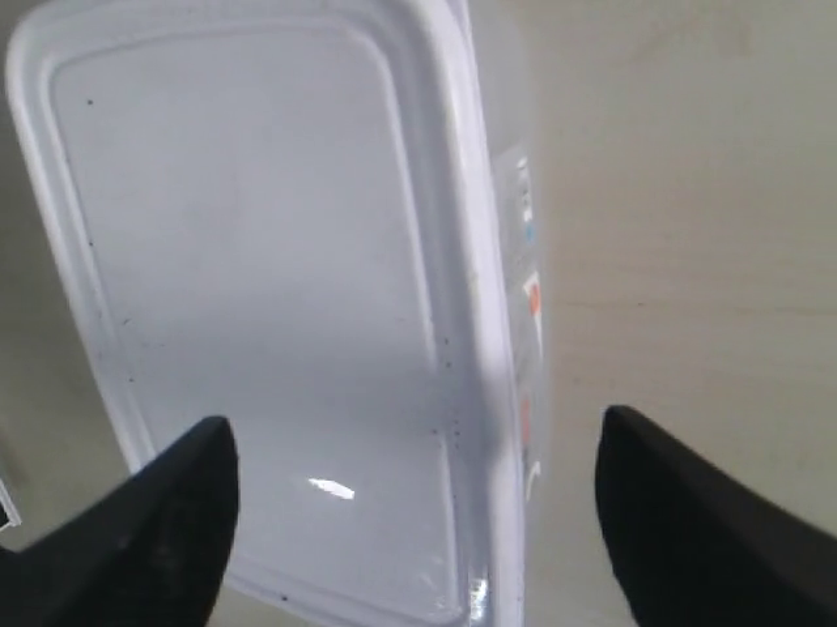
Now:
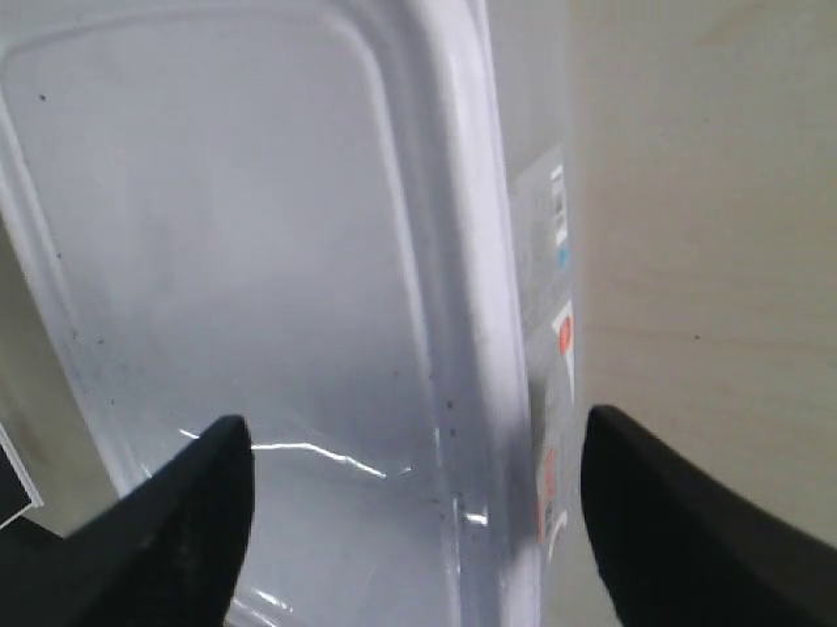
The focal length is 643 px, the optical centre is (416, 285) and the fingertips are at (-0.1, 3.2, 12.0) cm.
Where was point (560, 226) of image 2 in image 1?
[526, 207]
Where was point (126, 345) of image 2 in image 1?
[151, 324]
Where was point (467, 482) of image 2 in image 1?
[460, 410]
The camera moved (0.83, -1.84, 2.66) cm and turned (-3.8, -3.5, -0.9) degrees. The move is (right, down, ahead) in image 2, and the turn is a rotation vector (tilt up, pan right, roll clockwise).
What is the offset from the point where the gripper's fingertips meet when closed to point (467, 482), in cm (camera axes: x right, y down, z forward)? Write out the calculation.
In image 1: (460, 410)
Lens distortion: small
Without the rotation = (460, 410) rotated by (3.8, 3.5, 0.9) degrees = (497, 368)
Parallax in y = 368 - 482 = -114 px
Pixels from centre = 368 - 285 = 83 px
Depth = (focal length * move down - pixels from centre * move ahead) / parallax = (643 * (-1.84) - 83 * 2.66) / (-114) = (-1183.12 - 220.78) / (-114) = -1403.9 / (-114) = 12.3 cm
Right of the camera = (x - centre x) * depth / focal length = (467 - 416) * 12.3 / 643 = 1.0 cm
Down from the camera = (y - centre y) * depth / focal length = (482 - 285) * 12.3 / 643 = 3.8 cm
From the fingertips = (right, down, depth) - fingertips = (1.0, 3.8, 12.3) - (-0.1, 3.2, 12.0) = (1.1, 0.6, 0.3) cm
Would closing now pinch that exact spot? yes
